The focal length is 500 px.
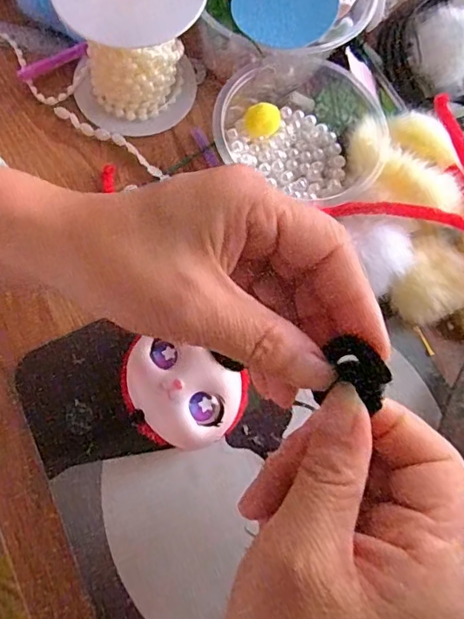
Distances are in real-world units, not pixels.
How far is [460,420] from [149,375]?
0.16 m

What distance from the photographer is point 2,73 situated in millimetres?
295

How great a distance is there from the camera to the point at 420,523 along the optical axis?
173mm

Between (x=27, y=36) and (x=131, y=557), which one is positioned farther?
(x=27, y=36)

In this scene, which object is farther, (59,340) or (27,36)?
(27,36)

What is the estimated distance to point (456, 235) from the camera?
0.944 feet

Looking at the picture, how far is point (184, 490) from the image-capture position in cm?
26.6

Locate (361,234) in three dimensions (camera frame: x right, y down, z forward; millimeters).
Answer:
(67, -42, 272)

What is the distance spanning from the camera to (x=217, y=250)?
17.5cm

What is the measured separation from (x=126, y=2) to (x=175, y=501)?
0.25 m

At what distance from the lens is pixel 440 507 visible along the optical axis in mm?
175

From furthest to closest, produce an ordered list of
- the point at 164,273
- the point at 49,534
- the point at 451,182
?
the point at 451,182 > the point at 49,534 > the point at 164,273

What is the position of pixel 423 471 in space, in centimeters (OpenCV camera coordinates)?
(6.1, 5.0, 18.1)

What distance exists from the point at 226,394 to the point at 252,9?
20.6 cm

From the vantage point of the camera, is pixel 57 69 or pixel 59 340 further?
pixel 57 69

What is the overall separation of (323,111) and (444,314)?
142 millimetres

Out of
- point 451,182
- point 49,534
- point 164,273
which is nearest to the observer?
point 164,273

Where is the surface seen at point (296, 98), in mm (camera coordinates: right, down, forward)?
(40, -134, 306)

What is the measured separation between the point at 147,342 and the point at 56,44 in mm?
212

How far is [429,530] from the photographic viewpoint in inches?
6.75

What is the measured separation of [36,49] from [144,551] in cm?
30.2

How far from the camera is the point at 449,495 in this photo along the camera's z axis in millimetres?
177

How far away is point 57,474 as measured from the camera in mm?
256
